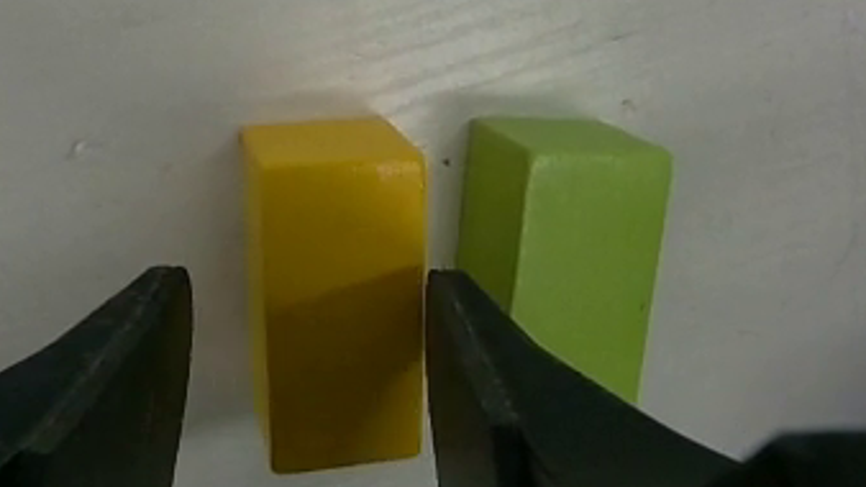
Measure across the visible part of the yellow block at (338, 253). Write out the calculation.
True span ≈ 5.2 cm
Edges: (332, 119), (348, 464)
Span in pixels = √((348 - 332)² + (464 - 119)²) = 345 px
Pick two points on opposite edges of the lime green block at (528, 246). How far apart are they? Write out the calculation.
True span ≈ 3.3 cm
Edges: (459, 236), (656, 267)
Span in pixels = √((656 - 459)² + (267 - 236)²) = 199 px
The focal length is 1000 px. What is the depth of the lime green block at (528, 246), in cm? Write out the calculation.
Distance = focal length × true span / span in pixels = 1000 × 3.3 / 199 = 16.6 cm
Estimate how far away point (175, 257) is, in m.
0.17
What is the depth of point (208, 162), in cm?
16.3
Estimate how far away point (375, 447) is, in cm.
14.3
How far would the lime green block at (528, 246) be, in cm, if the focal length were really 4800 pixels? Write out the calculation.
Distance = focal length × true span / span in pixels = 4800 × 3.3 / 199 = 79.6 cm
